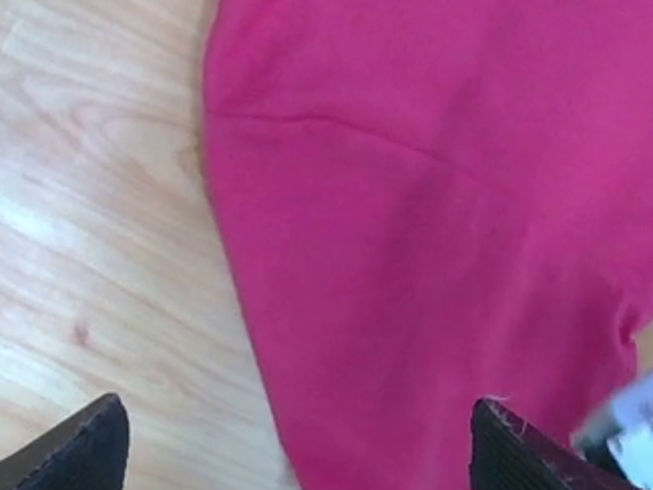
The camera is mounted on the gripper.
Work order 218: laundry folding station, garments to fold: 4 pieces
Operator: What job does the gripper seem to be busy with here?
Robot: It seems to be handling or folding a piece of cloth laid out on a flat surface.
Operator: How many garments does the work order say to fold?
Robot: 4 pieces
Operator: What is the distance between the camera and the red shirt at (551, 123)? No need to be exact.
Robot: The camera is separated from the red shirt at (551, 123) by 328 millimetres.
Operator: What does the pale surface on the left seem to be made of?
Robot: It seems to be wood, or something with a wood-grain finish.
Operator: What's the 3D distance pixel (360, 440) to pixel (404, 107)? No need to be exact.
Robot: The actual distance between pixel (360, 440) and pixel (404, 107) is close to 139 millimetres.
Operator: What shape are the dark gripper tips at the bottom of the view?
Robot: Tapered with rounded ends
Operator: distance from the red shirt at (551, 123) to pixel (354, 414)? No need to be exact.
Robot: The estimated distance from pixel (354, 414) to the red shirt at (551, 123) is 145 millimetres.
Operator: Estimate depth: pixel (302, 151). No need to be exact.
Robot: By my estimate, pixel (302, 151) is 307 millimetres from the camera.
